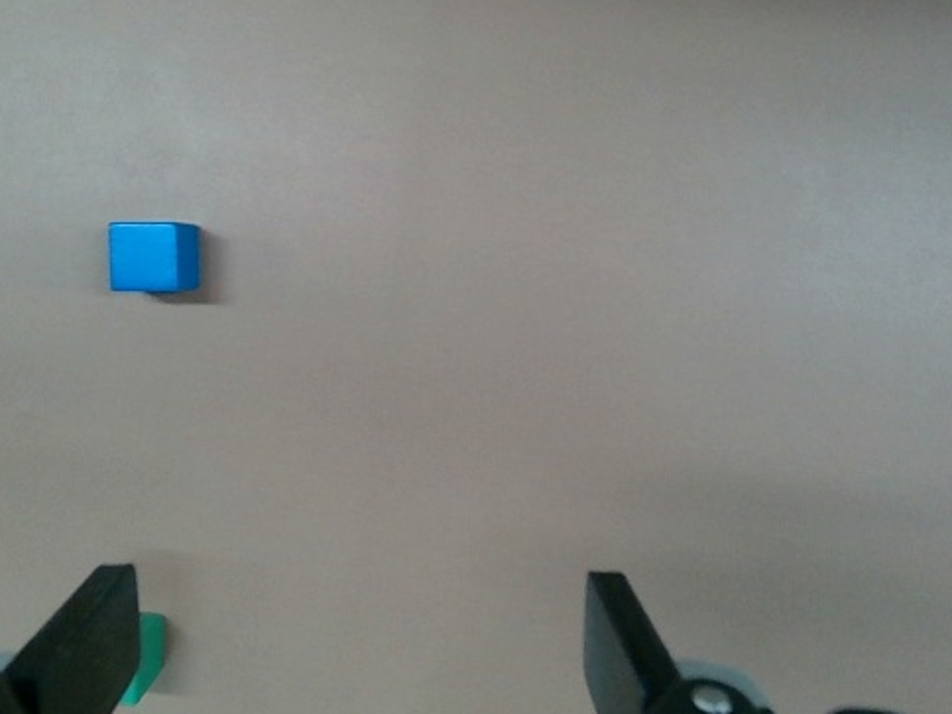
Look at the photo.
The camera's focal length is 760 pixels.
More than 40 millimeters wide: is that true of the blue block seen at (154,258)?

yes

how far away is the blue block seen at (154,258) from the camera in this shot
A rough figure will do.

55 centimeters

